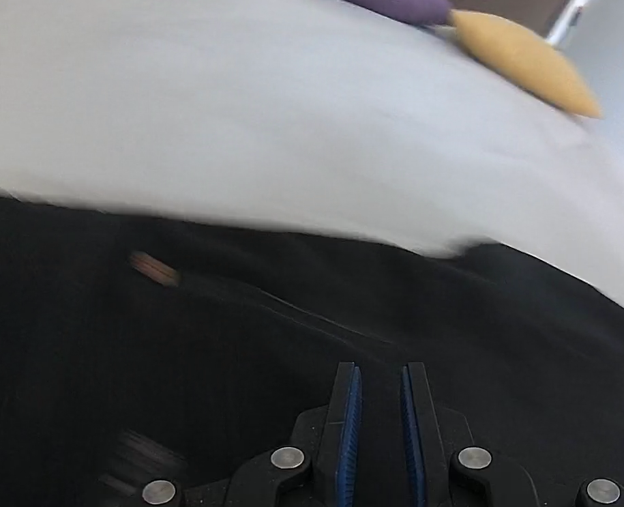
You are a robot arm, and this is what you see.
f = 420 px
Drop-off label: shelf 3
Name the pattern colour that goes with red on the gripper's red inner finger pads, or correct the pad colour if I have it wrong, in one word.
Blue
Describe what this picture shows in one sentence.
A black gripper with blue inner pads points at dark fabric lying on a white, bed-like surface, with a yellow cushion and a purple one at the far edge.
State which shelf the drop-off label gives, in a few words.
Shelf 3
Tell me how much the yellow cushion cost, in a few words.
Can't tell from the photo.
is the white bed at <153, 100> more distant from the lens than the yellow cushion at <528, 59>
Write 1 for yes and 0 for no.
0
